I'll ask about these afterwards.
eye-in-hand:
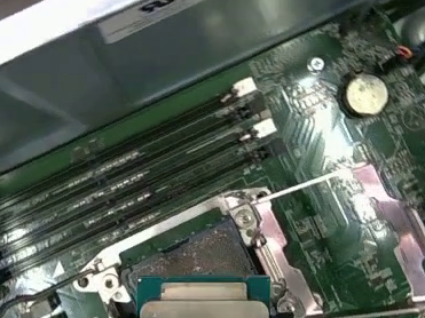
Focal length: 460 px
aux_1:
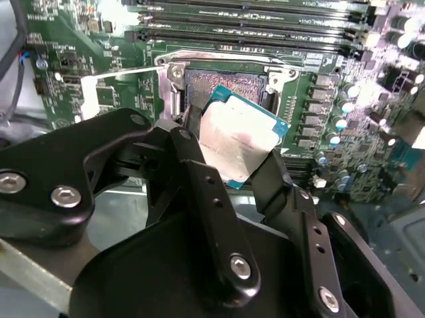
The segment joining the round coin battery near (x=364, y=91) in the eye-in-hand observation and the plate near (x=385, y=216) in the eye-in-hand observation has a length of 2.7 inches.
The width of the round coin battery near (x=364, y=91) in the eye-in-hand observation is 0.9 inches.
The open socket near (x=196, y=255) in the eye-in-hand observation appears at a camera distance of 8.4 inches.
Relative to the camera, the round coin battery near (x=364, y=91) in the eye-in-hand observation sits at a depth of 8.5 inches.
